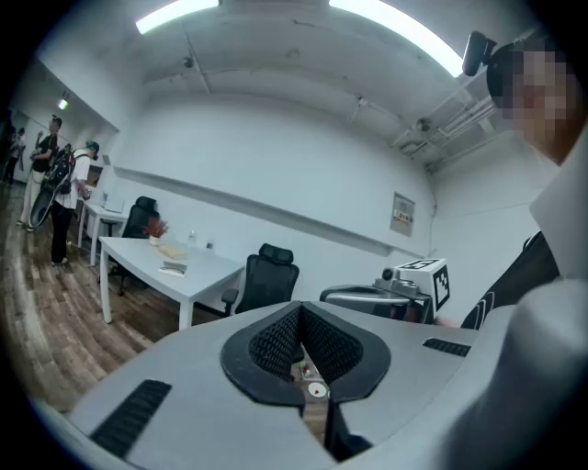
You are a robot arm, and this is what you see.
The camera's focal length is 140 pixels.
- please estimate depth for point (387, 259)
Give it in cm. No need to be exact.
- approx. 174cm
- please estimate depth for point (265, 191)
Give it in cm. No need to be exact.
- approx. 146cm
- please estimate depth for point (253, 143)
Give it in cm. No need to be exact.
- approx. 147cm
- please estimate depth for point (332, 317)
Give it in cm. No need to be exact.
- approx. 8cm
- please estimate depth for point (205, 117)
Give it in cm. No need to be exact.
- approx. 142cm
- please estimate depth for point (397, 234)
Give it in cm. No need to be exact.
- approx. 162cm
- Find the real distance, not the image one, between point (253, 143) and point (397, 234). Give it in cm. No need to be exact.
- approx. 218cm
